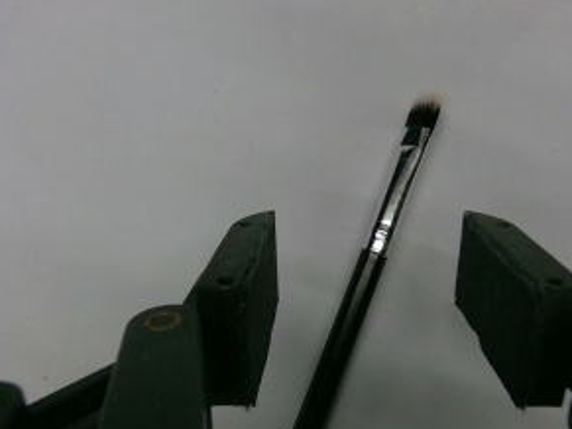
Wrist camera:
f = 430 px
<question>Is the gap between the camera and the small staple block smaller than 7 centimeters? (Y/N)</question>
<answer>no small staple block in view</answer>
<question>If I'm looking through this camera, how far away is point 401,160? Give it in centimetres.</question>
<answer>12.6</answer>
<question>At what distance from the camera does point 299,406 appear? Give it in centimetres.</question>
<answer>11.3</answer>
